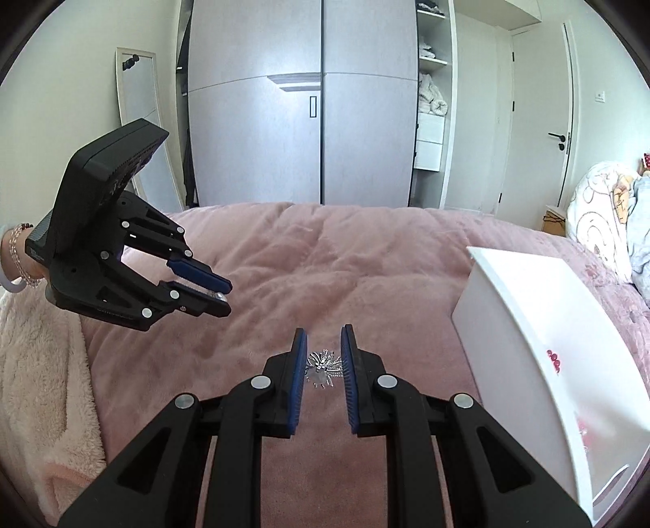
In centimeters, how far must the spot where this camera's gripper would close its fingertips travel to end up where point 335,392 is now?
10.6

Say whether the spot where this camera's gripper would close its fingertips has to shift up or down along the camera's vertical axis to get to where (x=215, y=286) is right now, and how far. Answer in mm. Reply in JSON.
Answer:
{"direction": "up", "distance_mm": 23}

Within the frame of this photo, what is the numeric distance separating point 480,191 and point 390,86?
1.445m

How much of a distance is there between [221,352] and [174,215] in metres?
0.423

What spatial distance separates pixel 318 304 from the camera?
296mm

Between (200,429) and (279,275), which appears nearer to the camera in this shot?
(200,429)

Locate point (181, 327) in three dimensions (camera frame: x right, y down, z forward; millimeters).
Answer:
(-164, 66, 247)

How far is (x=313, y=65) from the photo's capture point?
111.3 cm

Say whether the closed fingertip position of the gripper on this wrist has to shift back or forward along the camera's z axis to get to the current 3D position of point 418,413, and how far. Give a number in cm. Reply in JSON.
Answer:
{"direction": "back", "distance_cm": 6.8}

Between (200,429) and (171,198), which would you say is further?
(171,198)

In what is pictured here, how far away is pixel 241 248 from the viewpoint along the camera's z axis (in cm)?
38.7

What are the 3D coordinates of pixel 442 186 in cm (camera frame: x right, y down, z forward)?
(79.7, -56.6, 149.5)

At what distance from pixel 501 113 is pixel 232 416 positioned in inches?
104.75

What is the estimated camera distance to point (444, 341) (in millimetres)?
244

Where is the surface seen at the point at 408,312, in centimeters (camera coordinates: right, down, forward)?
(9.9, 5.0, 28.2)

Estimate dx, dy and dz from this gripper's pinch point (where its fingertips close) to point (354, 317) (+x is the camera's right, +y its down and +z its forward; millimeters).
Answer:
(33, 18, 153)

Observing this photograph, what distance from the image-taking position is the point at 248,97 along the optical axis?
4.004ft

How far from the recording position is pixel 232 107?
1253 mm

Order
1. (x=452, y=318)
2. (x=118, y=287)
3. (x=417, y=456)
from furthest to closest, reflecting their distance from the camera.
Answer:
1. (x=452, y=318)
2. (x=118, y=287)
3. (x=417, y=456)

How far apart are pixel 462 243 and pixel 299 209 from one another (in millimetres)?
318

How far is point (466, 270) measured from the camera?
34.3 centimetres

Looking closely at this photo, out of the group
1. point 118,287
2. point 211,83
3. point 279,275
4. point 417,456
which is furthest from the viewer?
point 211,83

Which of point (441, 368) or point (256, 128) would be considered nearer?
point (441, 368)

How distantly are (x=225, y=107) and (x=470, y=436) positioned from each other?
1748 mm

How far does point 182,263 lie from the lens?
0.181 m

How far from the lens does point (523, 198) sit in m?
1.573

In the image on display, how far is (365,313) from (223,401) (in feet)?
0.758
